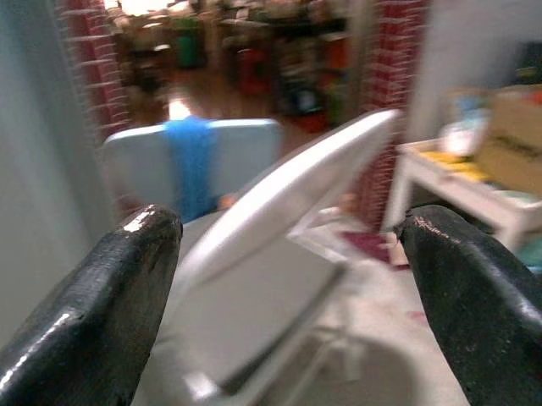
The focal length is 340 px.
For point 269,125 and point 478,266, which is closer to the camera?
point 478,266

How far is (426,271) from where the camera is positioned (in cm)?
8.6

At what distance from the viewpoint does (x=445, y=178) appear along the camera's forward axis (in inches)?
45.82

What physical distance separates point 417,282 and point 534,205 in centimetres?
106.5

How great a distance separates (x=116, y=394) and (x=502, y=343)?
0.241 feet

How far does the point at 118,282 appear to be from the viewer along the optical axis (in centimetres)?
6.4

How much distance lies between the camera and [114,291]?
0.063 meters

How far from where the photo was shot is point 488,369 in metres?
0.065

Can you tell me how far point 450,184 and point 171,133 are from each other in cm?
92.2

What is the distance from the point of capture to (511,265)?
0.066 m

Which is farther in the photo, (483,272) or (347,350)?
(347,350)

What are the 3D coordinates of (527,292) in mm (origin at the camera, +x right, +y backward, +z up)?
(45, -60, -16)

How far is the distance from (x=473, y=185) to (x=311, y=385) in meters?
0.774

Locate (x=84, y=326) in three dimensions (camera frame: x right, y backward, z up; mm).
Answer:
(-31, -57, -21)

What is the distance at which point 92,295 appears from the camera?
0.060m

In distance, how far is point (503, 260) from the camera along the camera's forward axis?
67 mm

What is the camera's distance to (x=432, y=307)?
0.271 ft

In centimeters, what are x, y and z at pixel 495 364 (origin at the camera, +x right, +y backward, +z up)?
(4.2, -6.3, -3.1)

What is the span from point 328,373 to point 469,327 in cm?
95.0

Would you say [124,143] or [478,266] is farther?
[124,143]

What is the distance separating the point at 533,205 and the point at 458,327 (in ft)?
3.557
